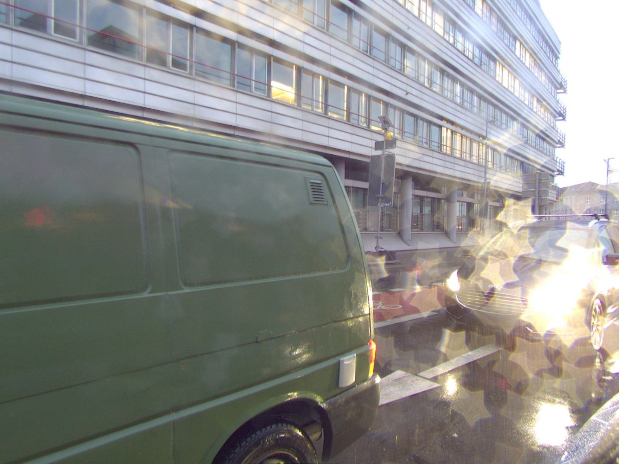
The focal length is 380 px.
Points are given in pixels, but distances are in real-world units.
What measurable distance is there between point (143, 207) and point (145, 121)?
15.8 inches

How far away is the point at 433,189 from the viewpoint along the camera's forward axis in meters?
24.9

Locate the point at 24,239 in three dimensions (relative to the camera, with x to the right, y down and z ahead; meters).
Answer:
(-0.76, 0.02, 0.99)

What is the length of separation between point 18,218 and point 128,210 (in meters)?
0.29

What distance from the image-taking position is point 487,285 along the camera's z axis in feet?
17.0

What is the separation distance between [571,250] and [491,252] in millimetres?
1123

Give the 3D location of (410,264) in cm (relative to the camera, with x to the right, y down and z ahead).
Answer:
(406, 127, 1562)

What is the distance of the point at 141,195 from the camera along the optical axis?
4.51 ft

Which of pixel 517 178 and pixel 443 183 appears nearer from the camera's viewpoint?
pixel 443 183

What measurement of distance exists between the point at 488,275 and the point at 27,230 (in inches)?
210

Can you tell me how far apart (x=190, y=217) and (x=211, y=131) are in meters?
0.46

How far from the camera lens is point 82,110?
1281 millimetres

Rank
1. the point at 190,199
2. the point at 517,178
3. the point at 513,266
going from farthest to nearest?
the point at 517,178 > the point at 513,266 > the point at 190,199

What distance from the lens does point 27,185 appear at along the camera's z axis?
114 cm

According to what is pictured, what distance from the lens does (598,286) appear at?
4820 mm

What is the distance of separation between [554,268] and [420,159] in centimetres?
1669

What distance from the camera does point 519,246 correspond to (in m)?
7.26

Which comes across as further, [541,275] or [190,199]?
[541,275]

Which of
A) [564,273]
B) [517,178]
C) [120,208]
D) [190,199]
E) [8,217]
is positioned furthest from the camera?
[517,178]

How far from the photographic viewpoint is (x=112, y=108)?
1.37 metres

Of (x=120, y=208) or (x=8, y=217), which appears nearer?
(x=8, y=217)

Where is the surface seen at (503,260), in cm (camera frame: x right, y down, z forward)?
(278, 40, 562)

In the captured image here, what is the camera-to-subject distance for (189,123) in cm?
155
